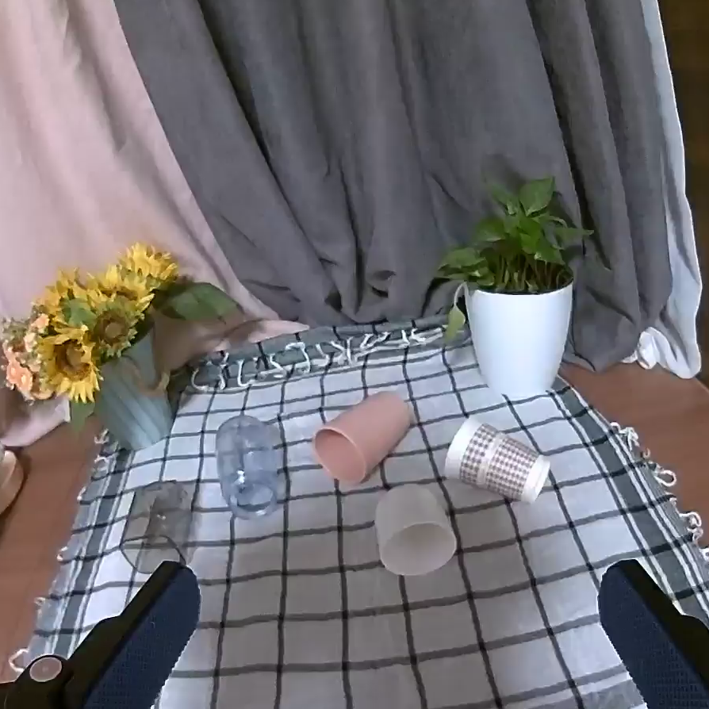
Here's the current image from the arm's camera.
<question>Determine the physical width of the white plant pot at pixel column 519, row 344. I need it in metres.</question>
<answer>approx. 0.121 metres</answer>
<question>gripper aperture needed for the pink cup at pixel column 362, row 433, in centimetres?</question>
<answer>approx. 6.8 centimetres</answer>
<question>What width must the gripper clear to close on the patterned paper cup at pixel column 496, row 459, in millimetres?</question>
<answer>approx. 59 millimetres</answer>
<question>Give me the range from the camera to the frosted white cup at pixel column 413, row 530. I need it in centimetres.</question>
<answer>approx. 42.1 centimetres</answer>
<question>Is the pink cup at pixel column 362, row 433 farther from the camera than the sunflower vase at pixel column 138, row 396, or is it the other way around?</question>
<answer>the sunflower vase</answer>
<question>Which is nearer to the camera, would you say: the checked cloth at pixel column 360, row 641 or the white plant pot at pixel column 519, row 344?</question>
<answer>the checked cloth</answer>
